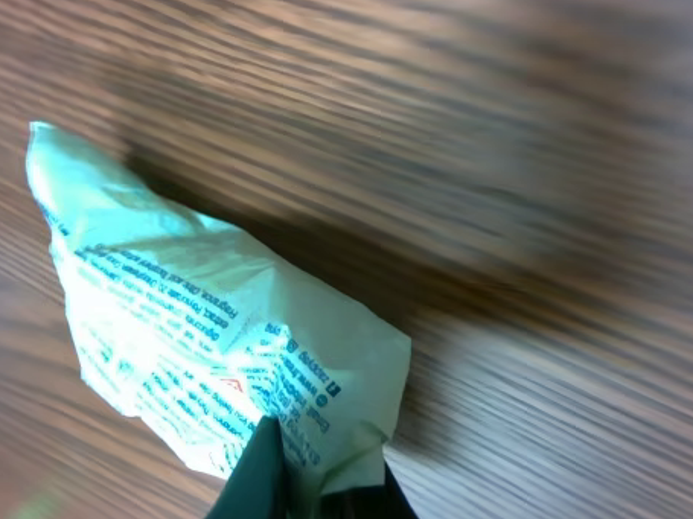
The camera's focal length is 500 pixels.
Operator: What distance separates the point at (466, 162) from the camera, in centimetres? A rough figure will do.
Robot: 10 cm
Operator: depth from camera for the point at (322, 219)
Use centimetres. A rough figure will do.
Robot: 12 cm
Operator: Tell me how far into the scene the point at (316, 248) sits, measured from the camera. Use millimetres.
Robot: 124 mm
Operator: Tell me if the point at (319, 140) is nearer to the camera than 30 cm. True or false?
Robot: true
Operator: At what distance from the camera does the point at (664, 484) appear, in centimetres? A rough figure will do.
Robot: 11 cm
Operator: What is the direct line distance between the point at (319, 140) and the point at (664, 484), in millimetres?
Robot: 106 mm
